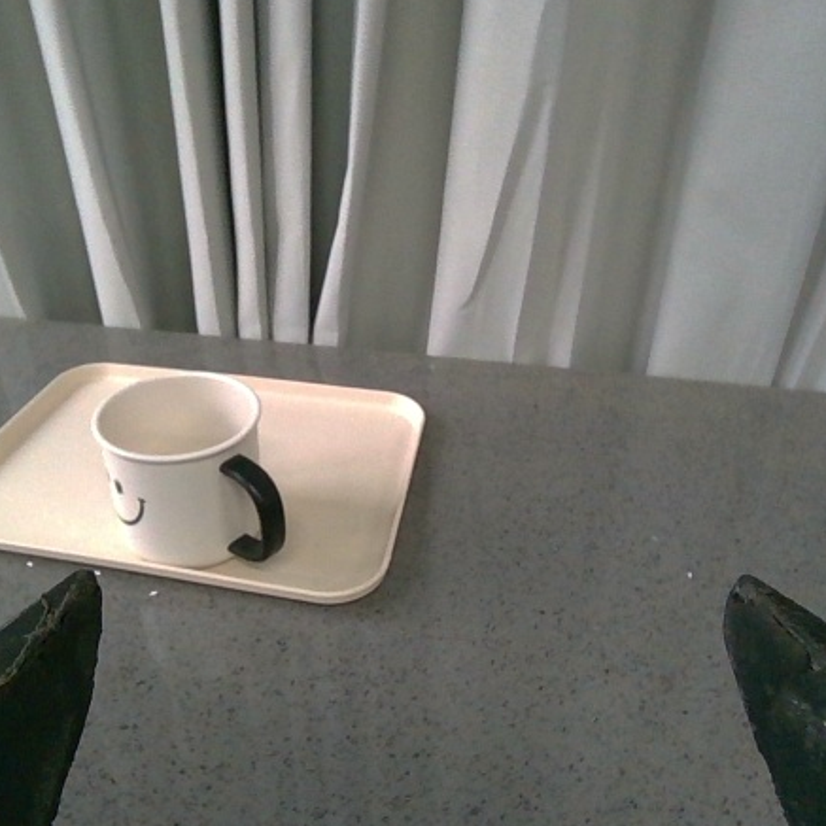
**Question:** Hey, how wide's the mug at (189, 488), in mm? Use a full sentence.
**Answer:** To grasp the mug at (189, 488), the gripper must open about 85 millimetres.

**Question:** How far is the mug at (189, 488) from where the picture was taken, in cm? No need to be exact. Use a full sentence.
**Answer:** The camera sees the mug at (189, 488) at a depth of 40 centimetres.

